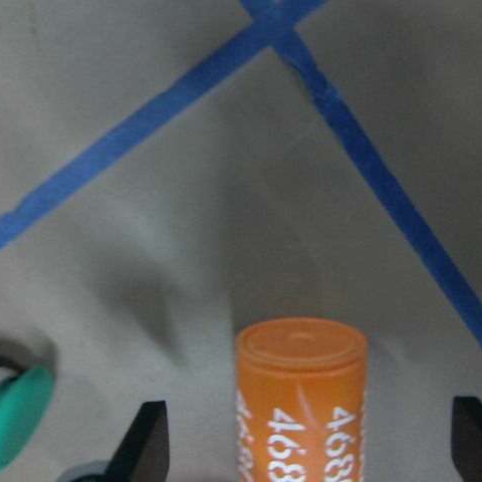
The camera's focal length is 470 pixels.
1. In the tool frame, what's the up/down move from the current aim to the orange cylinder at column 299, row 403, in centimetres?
About 0.5 cm up.
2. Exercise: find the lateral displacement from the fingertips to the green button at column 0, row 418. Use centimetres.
10.3 cm left.
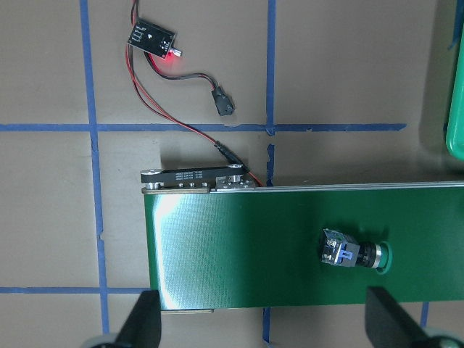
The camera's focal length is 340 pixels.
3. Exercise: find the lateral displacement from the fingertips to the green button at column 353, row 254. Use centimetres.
12.5 cm right.
